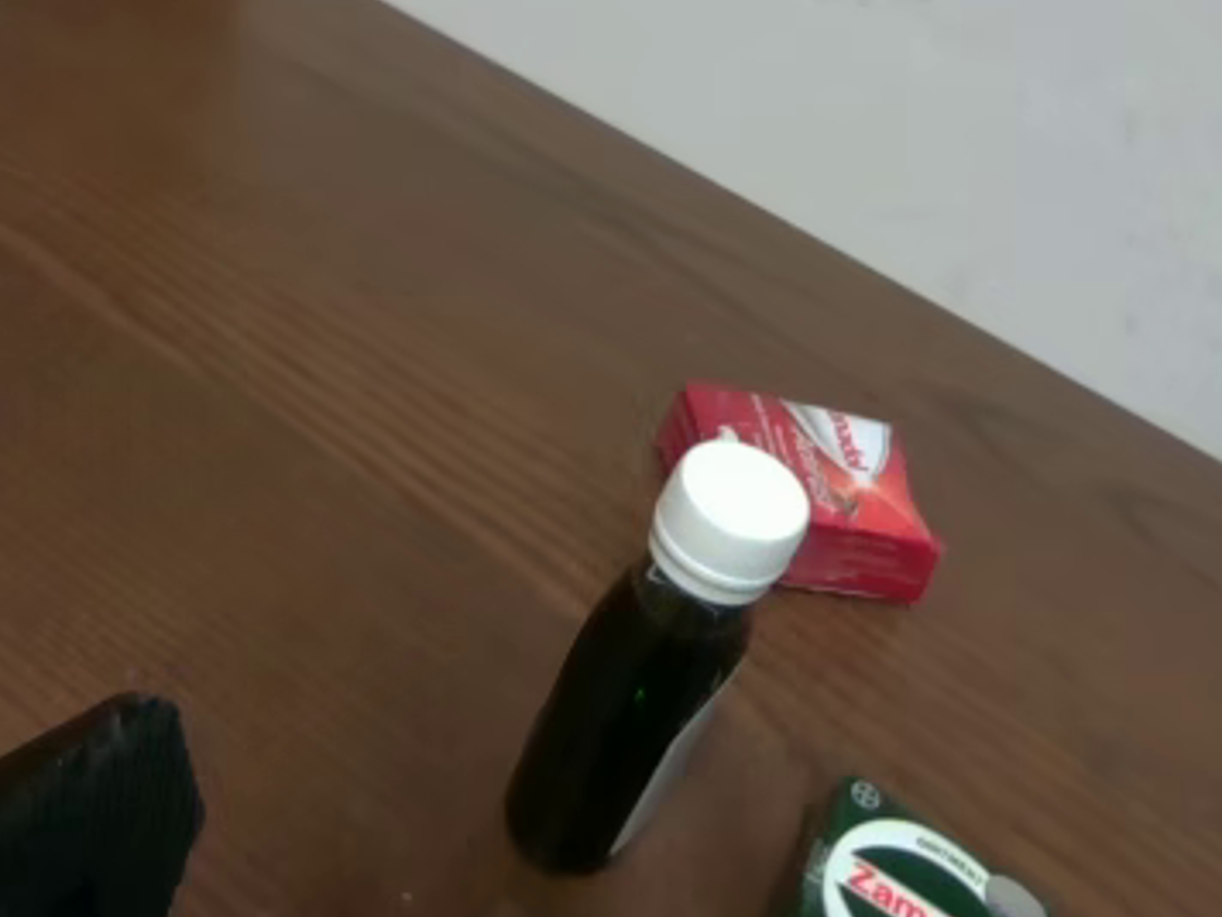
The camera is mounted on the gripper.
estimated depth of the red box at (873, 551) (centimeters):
37.6
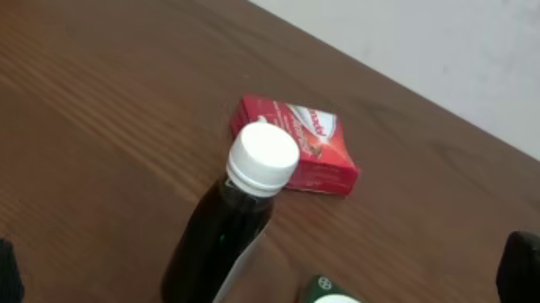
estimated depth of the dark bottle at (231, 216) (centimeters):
22.9
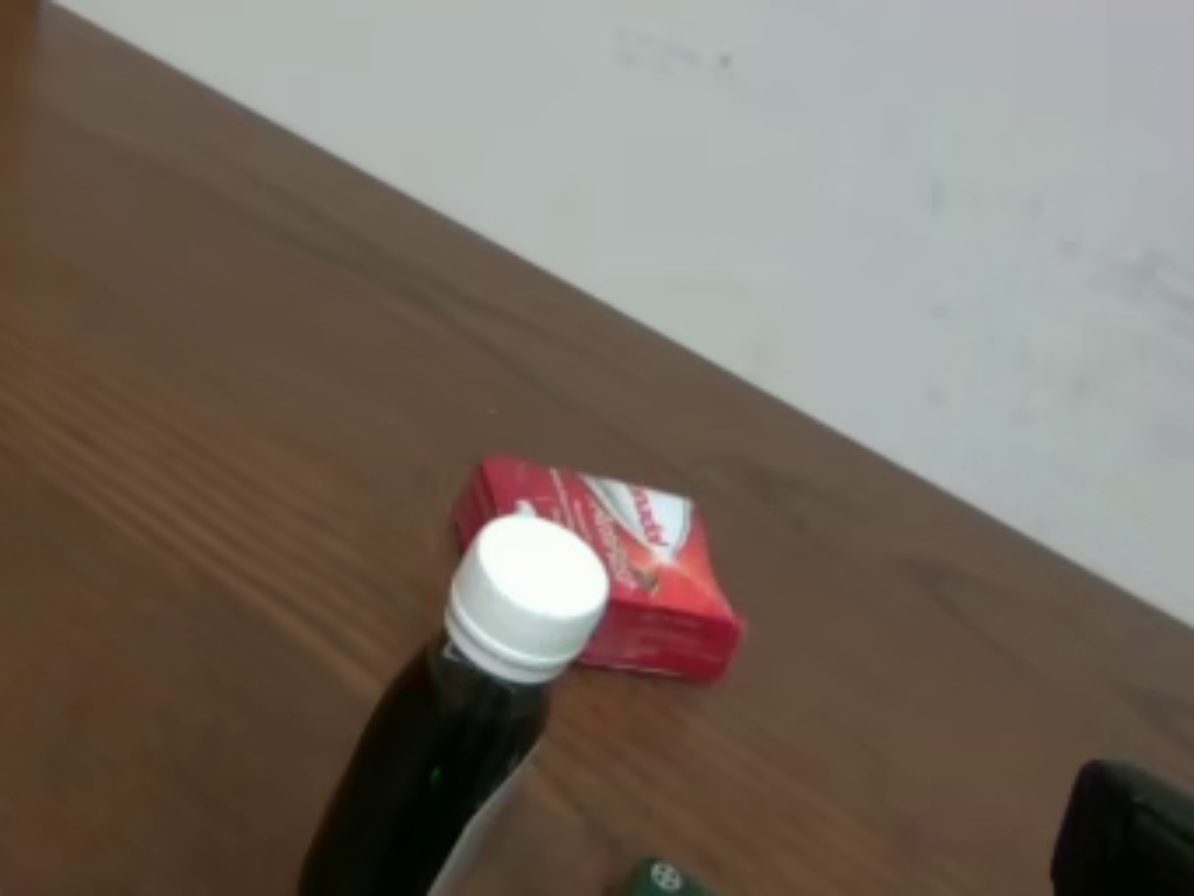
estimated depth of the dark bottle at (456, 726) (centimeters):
22.9
